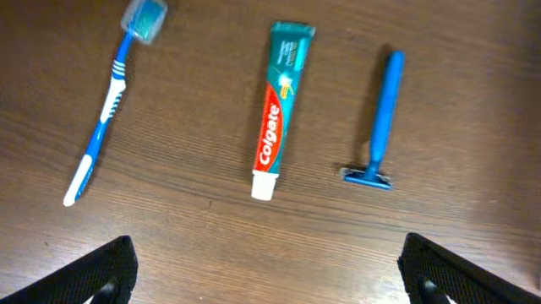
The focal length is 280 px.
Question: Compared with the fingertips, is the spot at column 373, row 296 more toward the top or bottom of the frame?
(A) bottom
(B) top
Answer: (A) bottom

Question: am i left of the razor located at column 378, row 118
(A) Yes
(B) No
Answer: (A) Yes

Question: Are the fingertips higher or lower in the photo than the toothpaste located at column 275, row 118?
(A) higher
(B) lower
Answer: (B) lower

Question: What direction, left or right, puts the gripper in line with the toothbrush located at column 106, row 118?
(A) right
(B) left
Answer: (B) left

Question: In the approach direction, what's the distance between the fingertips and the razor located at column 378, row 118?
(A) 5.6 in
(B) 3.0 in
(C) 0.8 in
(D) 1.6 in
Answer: (A) 5.6 in

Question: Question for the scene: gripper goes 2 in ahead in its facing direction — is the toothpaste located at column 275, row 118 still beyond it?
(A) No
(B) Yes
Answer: (B) Yes

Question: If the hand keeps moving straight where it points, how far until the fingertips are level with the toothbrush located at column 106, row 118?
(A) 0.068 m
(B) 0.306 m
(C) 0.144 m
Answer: (C) 0.144 m

